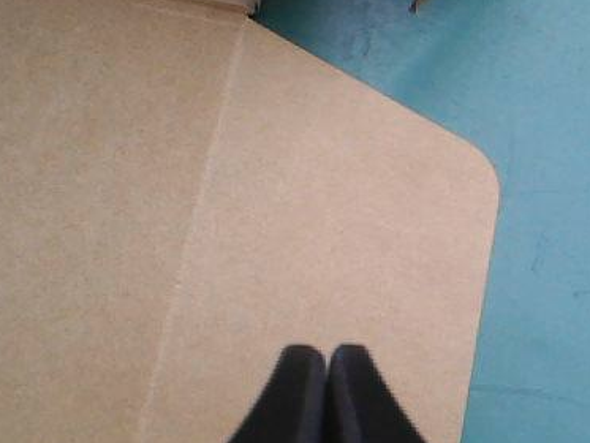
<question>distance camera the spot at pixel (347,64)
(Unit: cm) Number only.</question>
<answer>27.1</answer>
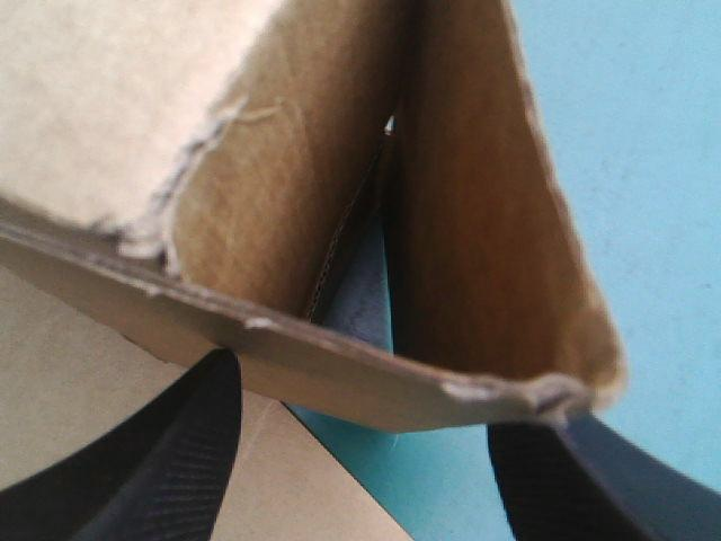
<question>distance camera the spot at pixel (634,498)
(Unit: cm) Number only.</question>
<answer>6.9</answer>
